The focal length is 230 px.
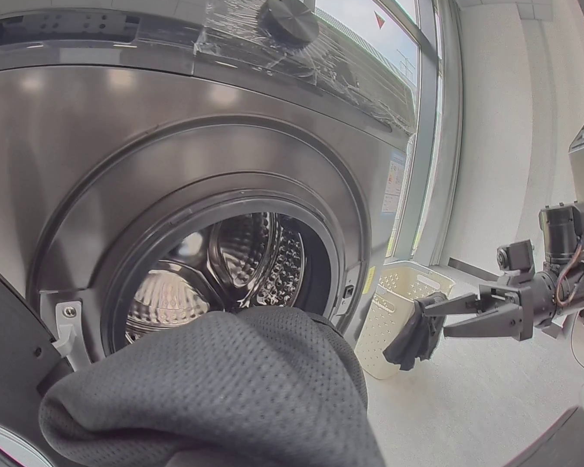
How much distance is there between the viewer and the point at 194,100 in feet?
0.47

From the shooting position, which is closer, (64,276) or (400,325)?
(64,276)

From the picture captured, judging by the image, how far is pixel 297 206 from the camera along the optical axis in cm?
24.9

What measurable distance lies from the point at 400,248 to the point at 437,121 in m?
1.17

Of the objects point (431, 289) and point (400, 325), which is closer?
point (400, 325)

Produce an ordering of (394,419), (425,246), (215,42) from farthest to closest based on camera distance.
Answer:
(425,246)
(394,419)
(215,42)

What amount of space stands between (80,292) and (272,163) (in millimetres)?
212

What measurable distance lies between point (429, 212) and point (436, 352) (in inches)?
52.36

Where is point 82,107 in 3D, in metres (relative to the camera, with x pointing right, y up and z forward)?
(-0.134, 0.085, 0.097)

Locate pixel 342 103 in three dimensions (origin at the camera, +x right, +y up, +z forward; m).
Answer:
(0.061, 0.148, 0.237)

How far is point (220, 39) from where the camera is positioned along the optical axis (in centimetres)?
13.4

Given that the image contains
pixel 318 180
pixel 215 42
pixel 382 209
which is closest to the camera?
pixel 215 42

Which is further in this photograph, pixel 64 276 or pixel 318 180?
pixel 318 180

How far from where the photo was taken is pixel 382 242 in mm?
397

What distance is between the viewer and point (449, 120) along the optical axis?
165.6 cm

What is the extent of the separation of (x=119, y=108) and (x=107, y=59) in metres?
0.04

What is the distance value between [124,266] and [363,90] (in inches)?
12.62

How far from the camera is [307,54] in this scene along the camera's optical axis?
7.31 inches

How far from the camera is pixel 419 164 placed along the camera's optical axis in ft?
5.75

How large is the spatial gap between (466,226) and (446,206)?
29.8 cm

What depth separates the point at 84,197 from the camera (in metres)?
0.12

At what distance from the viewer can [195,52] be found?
0.13 metres

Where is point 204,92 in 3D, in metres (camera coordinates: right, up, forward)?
(-0.064, 0.109, 0.147)
